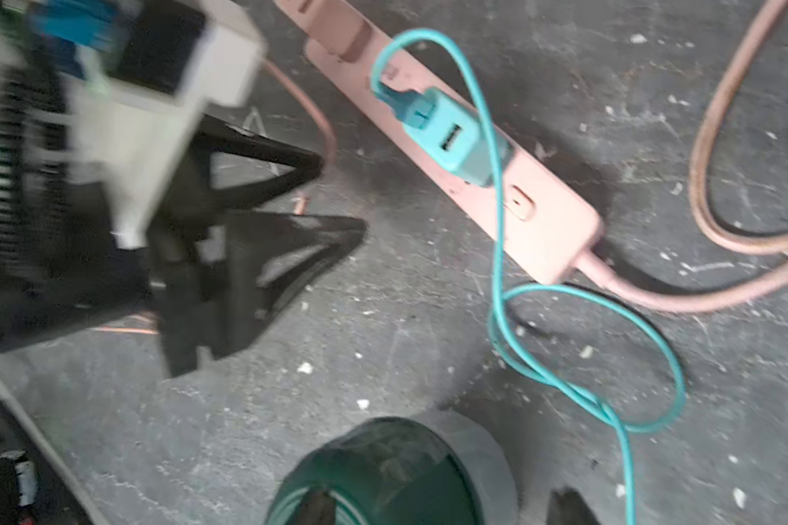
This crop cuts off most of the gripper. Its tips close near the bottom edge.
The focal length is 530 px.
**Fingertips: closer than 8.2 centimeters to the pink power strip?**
No.

